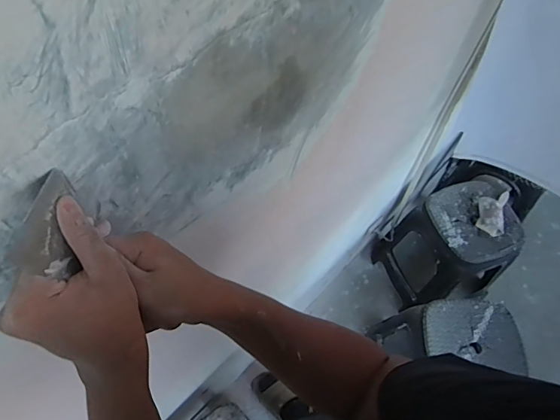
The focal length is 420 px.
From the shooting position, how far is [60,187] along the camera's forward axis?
0.291 m

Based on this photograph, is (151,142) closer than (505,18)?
Yes

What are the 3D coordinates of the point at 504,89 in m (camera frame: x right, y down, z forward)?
(0.531, -0.284, 0.997)

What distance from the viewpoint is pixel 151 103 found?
31.9cm

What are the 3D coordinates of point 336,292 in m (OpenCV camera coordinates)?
(0.238, 0.350, 1.786)

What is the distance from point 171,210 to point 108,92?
6.89 inches

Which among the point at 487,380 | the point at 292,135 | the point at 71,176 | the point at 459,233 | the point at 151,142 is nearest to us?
the point at 71,176

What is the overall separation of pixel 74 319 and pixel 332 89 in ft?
1.333

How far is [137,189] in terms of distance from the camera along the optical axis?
375 mm

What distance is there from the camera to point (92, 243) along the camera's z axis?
0.290 meters

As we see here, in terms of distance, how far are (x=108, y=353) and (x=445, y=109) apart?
1.044 m

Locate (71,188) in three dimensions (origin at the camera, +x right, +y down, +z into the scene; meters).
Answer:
(-0.155, -0.016, 0.312)

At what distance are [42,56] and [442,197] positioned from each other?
140.1 cm

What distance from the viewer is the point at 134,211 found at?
1.284 ft

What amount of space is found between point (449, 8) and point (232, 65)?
0.621 metres

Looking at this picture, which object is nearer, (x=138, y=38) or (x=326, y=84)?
(x=138, y=38)

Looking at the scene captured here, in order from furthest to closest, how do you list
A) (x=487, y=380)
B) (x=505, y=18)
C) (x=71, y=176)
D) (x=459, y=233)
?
(x=459, y=233), (x=487, y=380), (x=505, y=18), (x=71, y=176)

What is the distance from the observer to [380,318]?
5.682 ft

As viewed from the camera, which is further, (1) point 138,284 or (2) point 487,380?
(2) point 487,380

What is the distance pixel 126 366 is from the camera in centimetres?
30.6

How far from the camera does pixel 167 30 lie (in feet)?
0.934

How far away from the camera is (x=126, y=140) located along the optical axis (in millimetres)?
323

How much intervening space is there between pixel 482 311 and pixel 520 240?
30.8 cm
